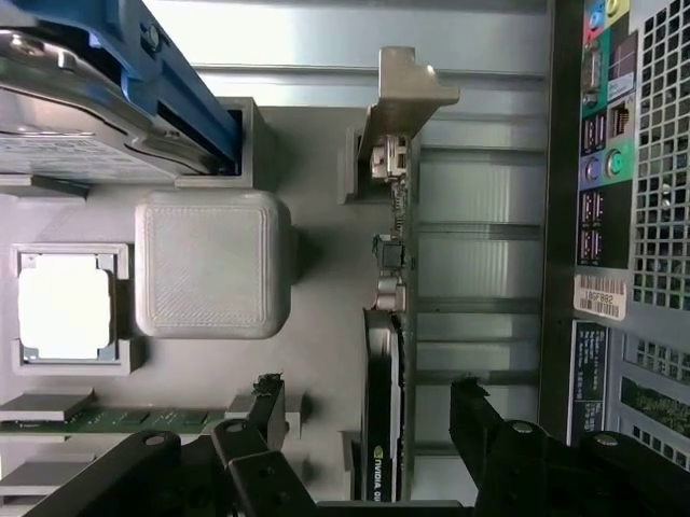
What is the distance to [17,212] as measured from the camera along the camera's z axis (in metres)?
0.214

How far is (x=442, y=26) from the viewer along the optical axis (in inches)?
8.62

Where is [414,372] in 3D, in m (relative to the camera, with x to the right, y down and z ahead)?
(0.038, 0.058, 0.228)

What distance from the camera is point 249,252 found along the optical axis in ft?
0.259

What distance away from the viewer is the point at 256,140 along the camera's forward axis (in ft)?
0.598

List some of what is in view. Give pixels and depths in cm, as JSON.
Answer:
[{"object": "gpu", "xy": [385, 430], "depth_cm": 14.7}, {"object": "tray", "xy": [325, 322], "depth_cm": 22.2}]

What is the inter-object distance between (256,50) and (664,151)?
190 mm

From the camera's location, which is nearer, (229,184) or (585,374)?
(229,184)

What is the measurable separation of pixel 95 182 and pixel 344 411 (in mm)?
173

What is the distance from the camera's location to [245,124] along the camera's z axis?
17.7 centimetres

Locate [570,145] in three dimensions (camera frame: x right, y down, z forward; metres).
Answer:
(0.111, -0.058, 0.206)

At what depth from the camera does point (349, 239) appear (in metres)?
0.220

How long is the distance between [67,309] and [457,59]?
232 mm

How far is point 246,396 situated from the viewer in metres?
0.216

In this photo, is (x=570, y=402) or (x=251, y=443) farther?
(x=570, y=402)

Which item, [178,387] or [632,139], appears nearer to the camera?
[632,139]

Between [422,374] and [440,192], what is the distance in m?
0.098

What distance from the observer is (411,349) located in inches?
8.70
